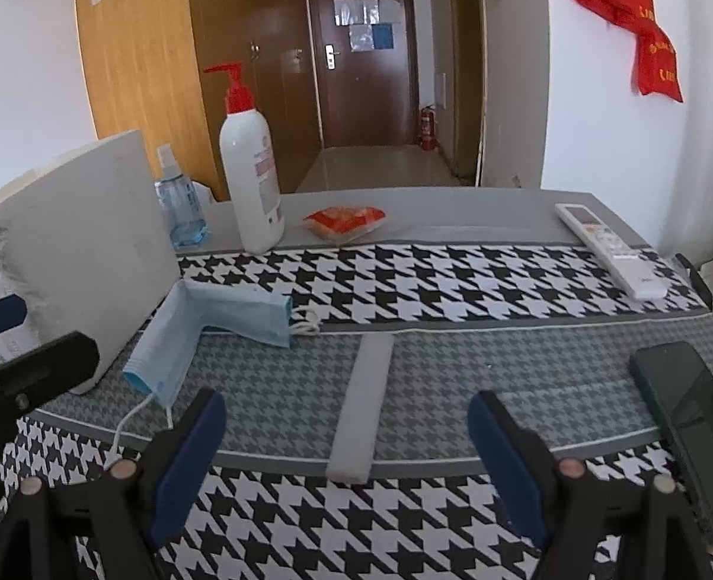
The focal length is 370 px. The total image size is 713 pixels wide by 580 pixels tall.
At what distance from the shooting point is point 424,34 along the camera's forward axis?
290.3 centimetres

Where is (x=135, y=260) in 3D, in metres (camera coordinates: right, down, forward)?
(-0.192, -0.026, 0.274)

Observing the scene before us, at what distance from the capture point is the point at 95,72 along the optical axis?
1.056 metres

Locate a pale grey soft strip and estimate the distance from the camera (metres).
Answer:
(363,406), 0.202 metres

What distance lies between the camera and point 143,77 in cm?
110.2

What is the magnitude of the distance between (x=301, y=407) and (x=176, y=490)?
14.7 cm

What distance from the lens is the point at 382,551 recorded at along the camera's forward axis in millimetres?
138

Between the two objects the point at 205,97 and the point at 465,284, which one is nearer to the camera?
the point at 465,284

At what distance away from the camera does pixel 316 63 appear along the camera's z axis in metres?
3.155

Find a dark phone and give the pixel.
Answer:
(701, 427)

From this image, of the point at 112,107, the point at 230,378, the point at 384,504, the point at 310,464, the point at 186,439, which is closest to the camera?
the point at 186,439

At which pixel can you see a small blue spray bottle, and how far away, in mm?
(179, 207), 379 mm

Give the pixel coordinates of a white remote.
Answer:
(609,249)

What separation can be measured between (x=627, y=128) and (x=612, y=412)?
1.380 metres

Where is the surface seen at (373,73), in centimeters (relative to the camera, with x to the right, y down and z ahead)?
(18.0, -217.3, 319.5)

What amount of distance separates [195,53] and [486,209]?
4.186 ft

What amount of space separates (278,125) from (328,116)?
1501 millimetres

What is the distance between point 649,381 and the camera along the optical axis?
18.1 centimetres

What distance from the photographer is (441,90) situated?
2856 mm

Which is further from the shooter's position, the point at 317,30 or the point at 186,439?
the point at 317,30

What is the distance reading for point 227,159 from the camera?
1.034 feet
